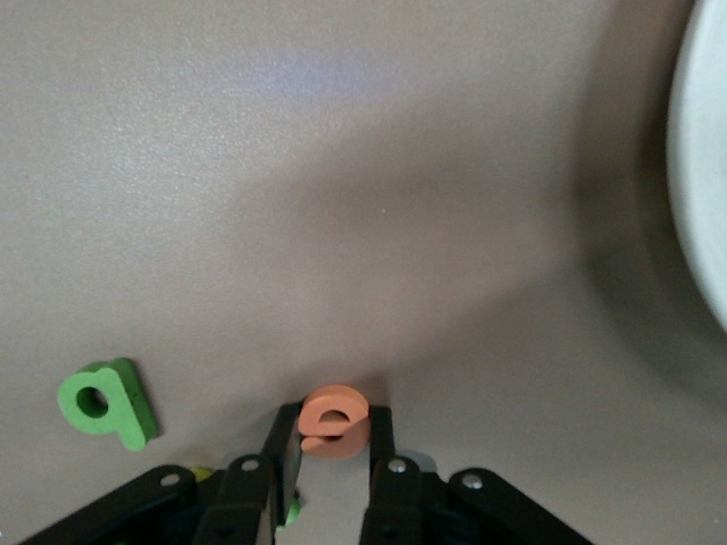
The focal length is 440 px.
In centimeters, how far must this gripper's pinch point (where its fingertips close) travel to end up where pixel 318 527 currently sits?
4.0

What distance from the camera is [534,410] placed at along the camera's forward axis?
0.158m

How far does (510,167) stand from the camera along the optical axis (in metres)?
0.138

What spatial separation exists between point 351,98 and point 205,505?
0.392 ft

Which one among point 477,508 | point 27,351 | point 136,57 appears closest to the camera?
point 477,508

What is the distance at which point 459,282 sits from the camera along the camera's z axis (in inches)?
5.78

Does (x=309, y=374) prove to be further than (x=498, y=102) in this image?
Yes

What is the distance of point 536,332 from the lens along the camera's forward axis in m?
0.151

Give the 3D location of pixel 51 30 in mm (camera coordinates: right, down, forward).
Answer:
(-93, -72, 129)

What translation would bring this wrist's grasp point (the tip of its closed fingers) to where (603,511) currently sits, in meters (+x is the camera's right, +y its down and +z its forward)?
(0.103, 0.032, 0.005)

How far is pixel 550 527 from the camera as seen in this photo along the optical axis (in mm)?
93

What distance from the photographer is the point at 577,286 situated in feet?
0.481

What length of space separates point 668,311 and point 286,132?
0.140 m

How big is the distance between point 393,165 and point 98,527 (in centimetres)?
11.9

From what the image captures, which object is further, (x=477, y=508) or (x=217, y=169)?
(x=217, y=169)

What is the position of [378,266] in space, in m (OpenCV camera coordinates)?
(0.004, -0.003, 0.146)

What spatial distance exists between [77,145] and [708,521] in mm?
264

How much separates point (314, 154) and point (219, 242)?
4.2 cm

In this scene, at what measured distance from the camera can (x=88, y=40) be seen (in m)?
0.129

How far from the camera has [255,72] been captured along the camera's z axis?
5.17 inches

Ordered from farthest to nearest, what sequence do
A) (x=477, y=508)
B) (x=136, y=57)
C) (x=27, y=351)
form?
(x=27, y=351) → (x=136, y=57) → (x=477, y=508)

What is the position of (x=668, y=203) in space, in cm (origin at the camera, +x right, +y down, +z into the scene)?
(9.7, -2.3, 13.9)

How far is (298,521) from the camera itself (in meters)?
0.170

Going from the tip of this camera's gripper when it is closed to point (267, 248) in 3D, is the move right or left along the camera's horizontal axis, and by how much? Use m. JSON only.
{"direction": "left", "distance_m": 0.022}

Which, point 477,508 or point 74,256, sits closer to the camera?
point 477,508

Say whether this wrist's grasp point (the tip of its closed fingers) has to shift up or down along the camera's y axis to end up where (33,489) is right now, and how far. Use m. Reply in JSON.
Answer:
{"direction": "down", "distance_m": 0.022}

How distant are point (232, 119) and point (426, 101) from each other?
0.060 meters
